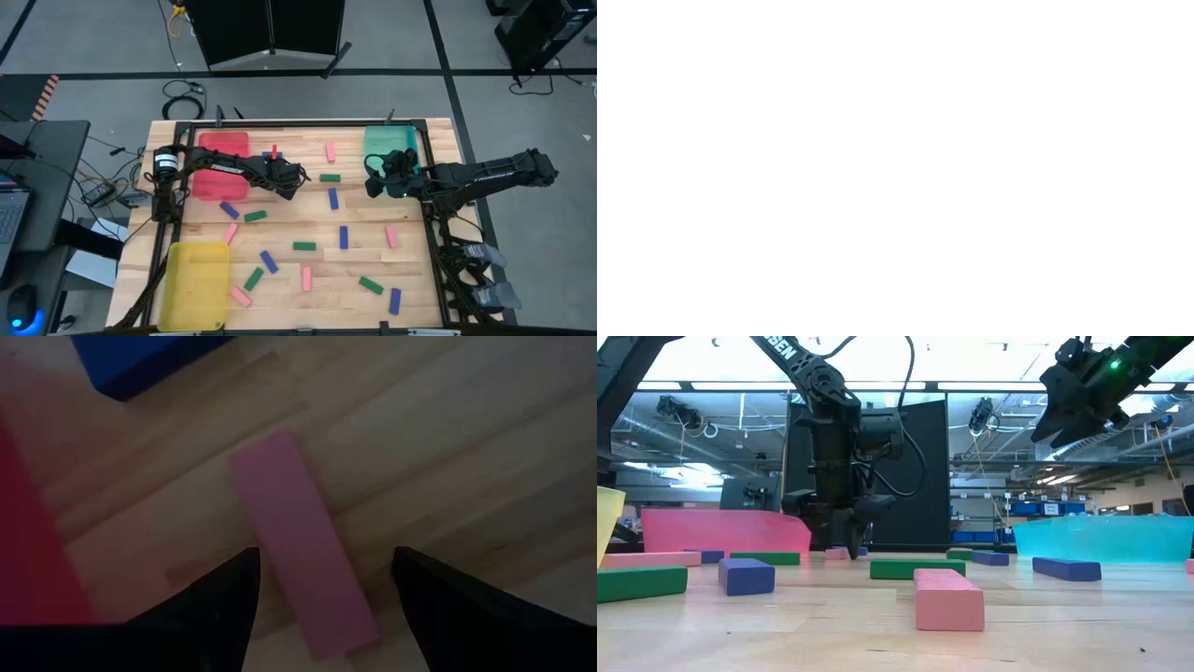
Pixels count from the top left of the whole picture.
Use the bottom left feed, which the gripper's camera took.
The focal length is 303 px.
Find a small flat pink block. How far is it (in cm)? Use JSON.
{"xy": [298, 570], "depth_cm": 10.2}
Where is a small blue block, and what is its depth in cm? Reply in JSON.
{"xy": [141, 359], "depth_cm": 10.7}
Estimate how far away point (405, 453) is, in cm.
10.5
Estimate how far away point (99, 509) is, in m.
0.122
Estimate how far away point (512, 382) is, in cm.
10.0
